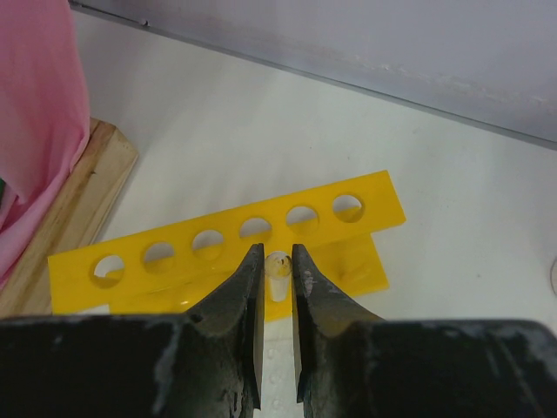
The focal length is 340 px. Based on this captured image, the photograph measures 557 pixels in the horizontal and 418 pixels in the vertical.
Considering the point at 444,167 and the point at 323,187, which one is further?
the point at 444,167

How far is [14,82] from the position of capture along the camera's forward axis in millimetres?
207

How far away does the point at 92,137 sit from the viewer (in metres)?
0.277

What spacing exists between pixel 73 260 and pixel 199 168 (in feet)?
0.487

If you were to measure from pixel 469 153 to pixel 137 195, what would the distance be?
0.333 m

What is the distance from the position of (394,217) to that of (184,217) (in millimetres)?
188

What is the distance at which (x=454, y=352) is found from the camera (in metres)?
0.032

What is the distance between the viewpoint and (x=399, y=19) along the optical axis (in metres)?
0.299

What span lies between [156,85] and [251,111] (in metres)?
0.107

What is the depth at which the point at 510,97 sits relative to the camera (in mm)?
336

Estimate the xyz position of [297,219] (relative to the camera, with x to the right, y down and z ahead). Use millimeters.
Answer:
(12, 10, 306)

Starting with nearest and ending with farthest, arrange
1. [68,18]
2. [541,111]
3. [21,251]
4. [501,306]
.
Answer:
[68,18] < [21,251] < [501,306] < [541,111]

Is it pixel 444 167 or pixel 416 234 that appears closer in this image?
pixel 416 234

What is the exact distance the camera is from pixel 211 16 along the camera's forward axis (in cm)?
35.9

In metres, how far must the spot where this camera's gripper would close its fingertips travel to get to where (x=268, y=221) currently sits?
0.076

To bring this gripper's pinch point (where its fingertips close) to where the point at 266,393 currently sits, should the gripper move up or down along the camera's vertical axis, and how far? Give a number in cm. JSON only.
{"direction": "down", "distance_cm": 12.9}

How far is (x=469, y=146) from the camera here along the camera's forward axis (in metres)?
0.348

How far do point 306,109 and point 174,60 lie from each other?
0.512 feet

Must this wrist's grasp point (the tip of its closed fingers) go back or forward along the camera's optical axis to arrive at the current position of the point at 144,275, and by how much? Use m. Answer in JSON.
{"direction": "forward", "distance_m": 0.061}

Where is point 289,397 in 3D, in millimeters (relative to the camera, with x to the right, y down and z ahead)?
(4, 151, 270)

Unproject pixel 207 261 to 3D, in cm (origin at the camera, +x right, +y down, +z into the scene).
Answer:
(-4.8, 3.4, 21.4)

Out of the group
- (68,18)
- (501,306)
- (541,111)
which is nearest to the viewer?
(68,18)

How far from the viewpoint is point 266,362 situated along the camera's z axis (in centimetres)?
27.8

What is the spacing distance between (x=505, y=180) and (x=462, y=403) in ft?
1.223

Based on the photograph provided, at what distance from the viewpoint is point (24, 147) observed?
24.3cm

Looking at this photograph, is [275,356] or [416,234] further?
[416,234]

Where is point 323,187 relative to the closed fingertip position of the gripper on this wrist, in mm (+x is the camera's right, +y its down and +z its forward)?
(29, -33, 81)
